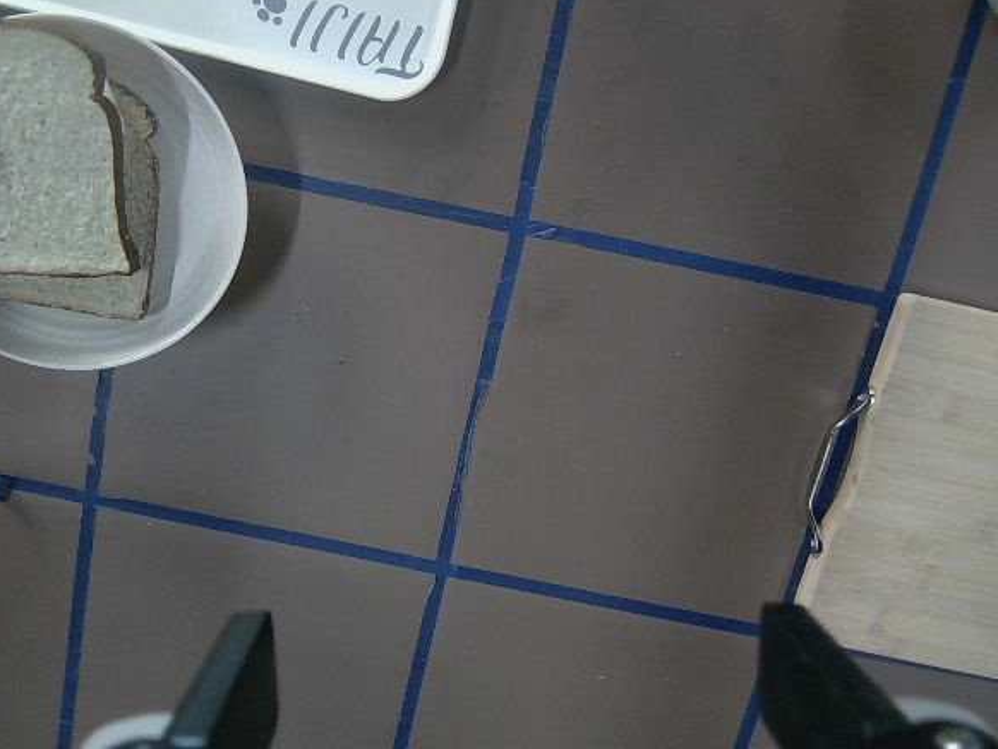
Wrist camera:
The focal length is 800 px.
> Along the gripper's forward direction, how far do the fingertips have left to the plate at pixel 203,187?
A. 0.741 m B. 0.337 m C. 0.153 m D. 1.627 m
B.
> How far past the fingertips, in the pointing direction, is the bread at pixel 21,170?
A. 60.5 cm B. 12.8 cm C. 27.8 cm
C.
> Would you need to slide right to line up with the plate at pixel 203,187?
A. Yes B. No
B.
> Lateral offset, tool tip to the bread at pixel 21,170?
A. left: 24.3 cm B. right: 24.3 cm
A.
